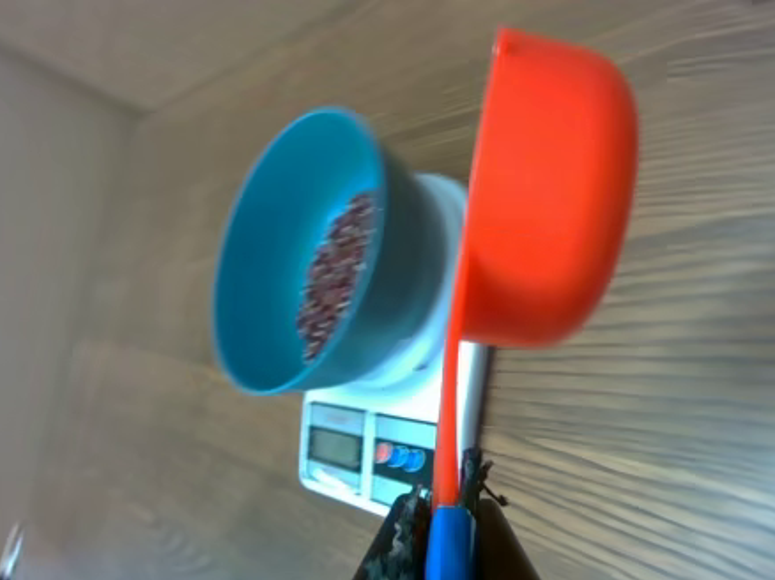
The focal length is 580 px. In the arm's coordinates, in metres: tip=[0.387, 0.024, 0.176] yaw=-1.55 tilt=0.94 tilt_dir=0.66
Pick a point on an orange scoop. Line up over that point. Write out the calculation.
Orange scoop: at (558, 138)
Spot straight below the gripper: (754, 498)
Error right in the picture ≈ 0.018 m (measured parallel to the ground, though from here the point appears left of the landing spot)
Error up in the picture ≈ 0.068 m
Picture right, in the arm's axes = (cos(yaw), sin(yaw)) = (cos(-1.55), sin(-1.55)) = (0.021, -1.000)
Picture up, in the arm's axes = (-sin(yaw), cos(yaw)) = (1.000, 0.021)
Move = error right * picture right + error up * picture up = 0.018 * (0.021, -1.000) + 0.068 * (1.000, 0.021) = (0.068, -0.017) m
Goal = tip + move = (0.387, 0.024) + (0.068, -0.017) = (0.455, 0.007) m
Distance to move = sqrt(0.068^2 + (-0.017)^2) = 0.070 m
Lined up before moving (within 0.02 m)? 0.070 >= 0.02, so no
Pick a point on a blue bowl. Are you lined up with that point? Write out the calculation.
Blue bowl: at (324, 161)
Spot straight below the gripper: (754, 498)
Error right in the picture ≈ -0.220 m
Error up in the picture ≈ 0.208 m
Picture right, in the arm's axes = (cos(yaw), sin(yaw)) = (cos(-1.55), sin(-1.55)) = (0.021, -1.000)
Picture up, in the arm's axes = (-sin(yaw), cos(yaw)) = (1.000, 0.021)
Move = error right * picture right + error up * picture up = -0.220 * (0.021, -1.000) + 0.208 * (1.000, 0.021) = (0.203, 0.224) m
Goal = tip + move = (0.387, 0.024) + (0.203, 0.224) = (0.590, 0.248) m
Distance to move = sqrt(0.203^2 + 0.224^2) = 0.302 m
Lined up (within 0.02 m)? 0.302 >= 0.02, so no
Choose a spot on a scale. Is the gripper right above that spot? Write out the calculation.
Scale: at (368, 418)
Spot straight below the gripper: (754, 498)
Error right in the picture ≈ -0.224 m
Error up in the picture ≈ 0.046 m
Picture right, in the arm's axes = (cos(yaw), sin(yaw)) = (cos(-1.55), sin(-1.55)) = (0.021, -1.000)
Picture up, in the arm's axes = (-sin(yaw), cos(yaw)) = (1.000, 0.021)
Move = error right * picture right + error up * picture up = -0.224 * (0.021, -1.000) + 0.046 * (1.000, 0.021) = (0.041, 0.225) m
Goal = tip + move = (0.387, 0.024) + (0.041, 0.225) = (0.428, 0.249) m
Distance to move = sqrt(0.041^2 + 0.225^2) = 0.229 m
Lined up (within 0.02 m)? 0.229 >= 0.02, so no
